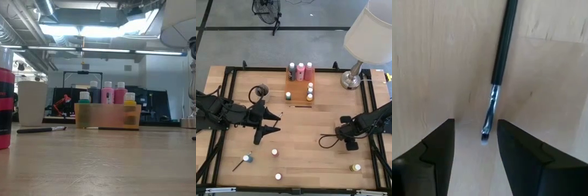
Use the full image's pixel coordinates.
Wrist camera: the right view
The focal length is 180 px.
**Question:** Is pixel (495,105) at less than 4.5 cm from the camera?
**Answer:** no

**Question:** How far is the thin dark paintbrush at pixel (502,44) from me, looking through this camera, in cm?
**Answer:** Estimated at 9.7 cm.

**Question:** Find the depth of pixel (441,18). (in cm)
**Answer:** About 9.2 cm from the camera.

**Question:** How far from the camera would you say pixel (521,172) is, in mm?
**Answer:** It's 77 mm away.

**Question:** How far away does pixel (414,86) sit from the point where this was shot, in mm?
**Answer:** Estimated at 100 mm.

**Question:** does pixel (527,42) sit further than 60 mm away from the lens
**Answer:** yes

